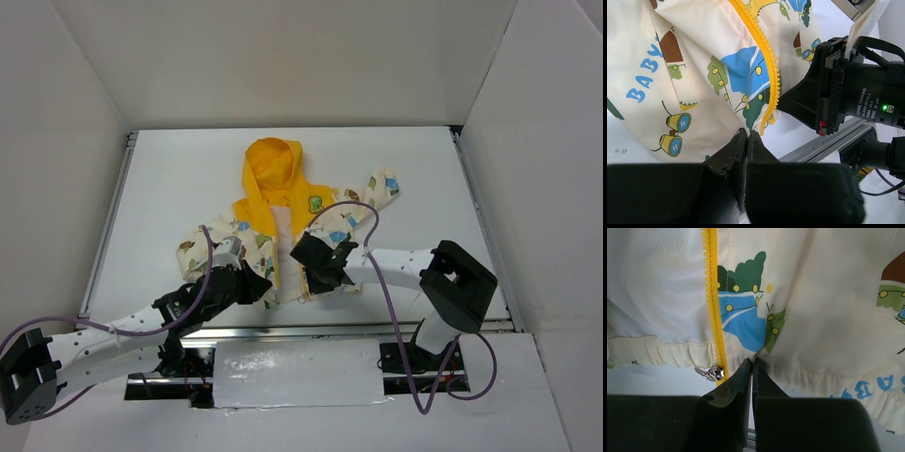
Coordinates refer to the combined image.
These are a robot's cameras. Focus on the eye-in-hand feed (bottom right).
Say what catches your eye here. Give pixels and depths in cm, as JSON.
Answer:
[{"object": "zipper", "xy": [712, 297], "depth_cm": 12.3}]

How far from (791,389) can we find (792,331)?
1.94 inches

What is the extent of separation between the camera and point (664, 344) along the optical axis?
0.497 feet

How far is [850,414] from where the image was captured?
0.104 feet

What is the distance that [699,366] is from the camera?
154 mm

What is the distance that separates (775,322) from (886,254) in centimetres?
7.2

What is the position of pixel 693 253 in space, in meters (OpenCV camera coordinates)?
(-0.038, -0.052, 0.115)

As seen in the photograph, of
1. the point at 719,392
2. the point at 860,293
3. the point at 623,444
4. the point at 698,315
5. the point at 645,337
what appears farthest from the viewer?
the point at 645,337

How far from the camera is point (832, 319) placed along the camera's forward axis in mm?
115

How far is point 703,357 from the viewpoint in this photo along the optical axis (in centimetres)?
14.8

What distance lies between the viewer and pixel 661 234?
116mm

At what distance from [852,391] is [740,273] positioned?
0.115 metres

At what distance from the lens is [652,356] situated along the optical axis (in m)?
0.160

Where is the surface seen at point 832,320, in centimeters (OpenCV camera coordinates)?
(4.7, -1.2, 11.5)

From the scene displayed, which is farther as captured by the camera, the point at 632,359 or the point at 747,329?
the point at 632,359

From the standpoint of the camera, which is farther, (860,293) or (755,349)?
(755,349)

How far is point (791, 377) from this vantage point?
141 millimetres

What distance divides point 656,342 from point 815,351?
0.124 meters
